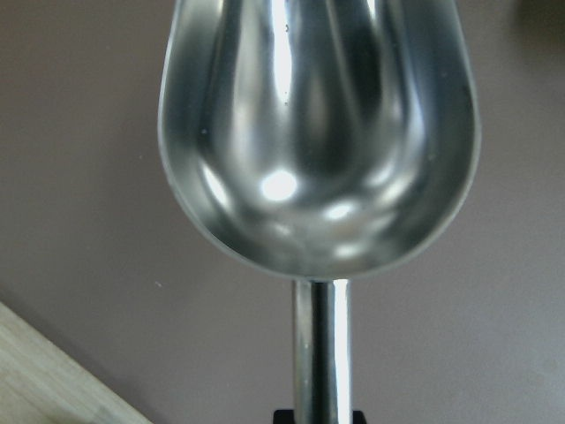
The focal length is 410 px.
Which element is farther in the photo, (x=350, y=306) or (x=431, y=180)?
(x=350, y=306)

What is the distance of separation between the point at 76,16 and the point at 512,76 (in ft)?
1.050

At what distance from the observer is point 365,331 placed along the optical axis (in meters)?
0.317

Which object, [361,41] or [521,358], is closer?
[361,41]

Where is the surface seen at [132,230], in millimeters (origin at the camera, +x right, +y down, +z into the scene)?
(-114, 15, 309)

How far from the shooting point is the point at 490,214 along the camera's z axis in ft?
1.013

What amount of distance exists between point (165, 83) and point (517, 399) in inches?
13.83

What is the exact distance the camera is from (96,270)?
31.2cm

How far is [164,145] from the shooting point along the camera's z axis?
5.07 inches

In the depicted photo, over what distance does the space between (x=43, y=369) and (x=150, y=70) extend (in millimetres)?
237

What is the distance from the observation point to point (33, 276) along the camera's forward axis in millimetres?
312

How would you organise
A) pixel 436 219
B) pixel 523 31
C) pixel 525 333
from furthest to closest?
pixel 525 333 > pixel 523 31 > pixel 436 219

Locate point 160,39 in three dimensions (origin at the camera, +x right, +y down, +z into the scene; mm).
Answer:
(-90, -124, 296)

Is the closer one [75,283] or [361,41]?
[361,41]

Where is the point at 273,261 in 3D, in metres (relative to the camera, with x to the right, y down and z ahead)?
(-0.003, 0.015, 0.122)

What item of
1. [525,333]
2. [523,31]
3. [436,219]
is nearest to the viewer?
[436,219]

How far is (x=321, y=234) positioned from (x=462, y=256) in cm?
21.9

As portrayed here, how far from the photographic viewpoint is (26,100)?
0.299 m

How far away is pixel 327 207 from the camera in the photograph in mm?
137

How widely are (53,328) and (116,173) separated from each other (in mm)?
131

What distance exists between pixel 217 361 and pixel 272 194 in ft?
0.734

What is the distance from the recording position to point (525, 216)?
309 mm

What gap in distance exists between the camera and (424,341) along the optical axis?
12.52 inches
